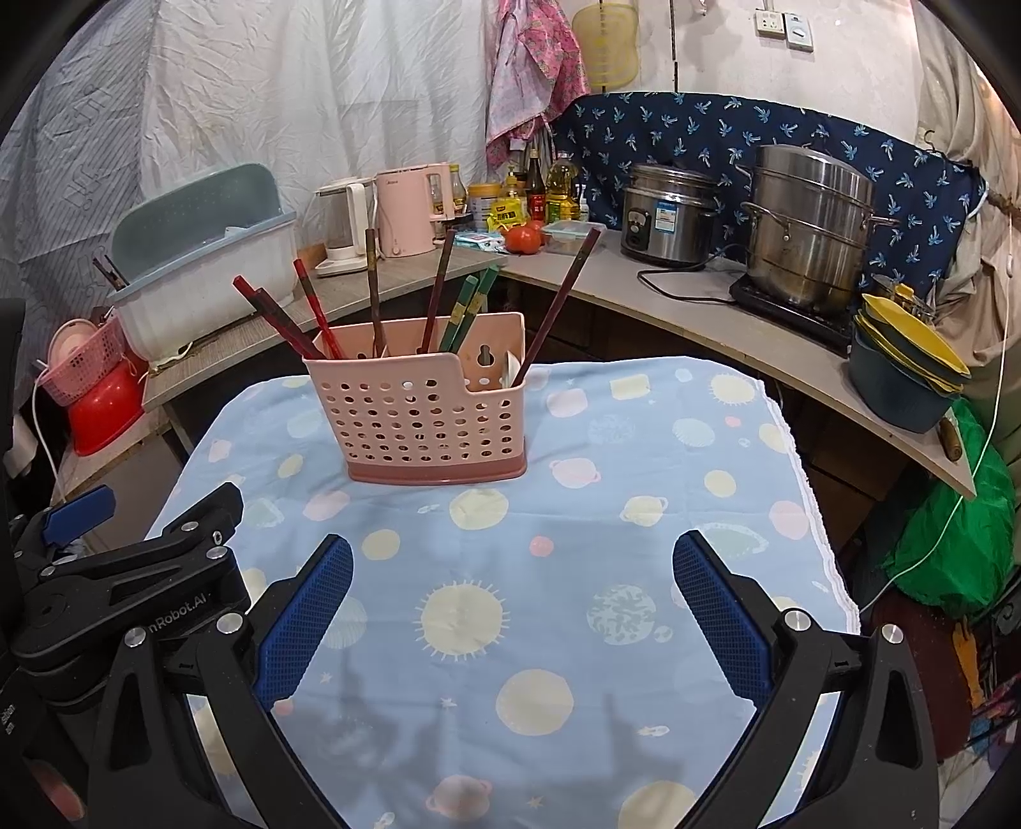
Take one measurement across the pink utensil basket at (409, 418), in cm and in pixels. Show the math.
Physical span ≈ 15.7 cm
Edges: (413, 319), (424, 484)
Span in the image = √((424 − 413)² + (484 − 319)²) = 165 px
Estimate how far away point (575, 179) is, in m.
1.020
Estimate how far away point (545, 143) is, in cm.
112.7
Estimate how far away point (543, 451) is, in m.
0.404
